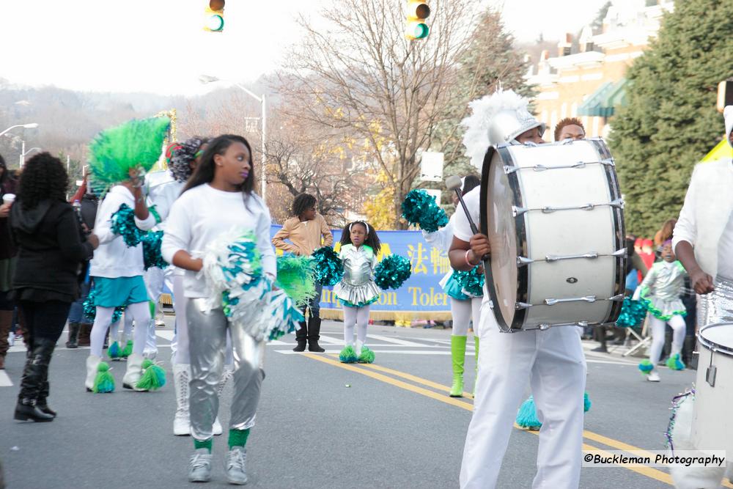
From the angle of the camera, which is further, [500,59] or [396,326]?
[500,59]

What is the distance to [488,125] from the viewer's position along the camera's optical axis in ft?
16.8

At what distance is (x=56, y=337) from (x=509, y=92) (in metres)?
3.94

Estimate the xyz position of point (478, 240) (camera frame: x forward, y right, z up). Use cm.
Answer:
(475, 53, 2)

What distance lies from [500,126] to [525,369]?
46.3 inches

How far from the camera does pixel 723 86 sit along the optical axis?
8.44 metres

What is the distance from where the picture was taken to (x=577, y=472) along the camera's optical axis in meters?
4.50

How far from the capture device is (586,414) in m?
8.51

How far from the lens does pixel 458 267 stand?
16.3ft

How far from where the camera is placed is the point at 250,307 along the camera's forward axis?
5410mm

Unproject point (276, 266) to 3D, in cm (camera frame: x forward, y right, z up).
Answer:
(591, -53, -13)

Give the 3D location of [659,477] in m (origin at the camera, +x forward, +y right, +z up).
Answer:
(5.84, 1.70, -1.35)

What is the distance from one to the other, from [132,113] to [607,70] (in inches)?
1664

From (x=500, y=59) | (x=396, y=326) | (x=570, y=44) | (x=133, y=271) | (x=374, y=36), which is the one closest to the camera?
(x=133, y=271)

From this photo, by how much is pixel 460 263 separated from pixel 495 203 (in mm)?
382

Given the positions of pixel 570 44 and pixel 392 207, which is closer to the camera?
pixel 392 207

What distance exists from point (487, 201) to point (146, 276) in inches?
257

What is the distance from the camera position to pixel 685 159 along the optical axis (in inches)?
1241

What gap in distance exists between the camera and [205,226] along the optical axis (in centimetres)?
554

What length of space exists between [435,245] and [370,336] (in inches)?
325

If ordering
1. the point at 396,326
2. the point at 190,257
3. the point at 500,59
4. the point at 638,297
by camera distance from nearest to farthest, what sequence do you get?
1. the point at 190,257
2. the point at 638,297
3. the point at 396,326
4. the point at 500,59

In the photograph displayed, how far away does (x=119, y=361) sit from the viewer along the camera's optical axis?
37.6 ft

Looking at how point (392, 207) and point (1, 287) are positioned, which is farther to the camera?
point (392, 207)
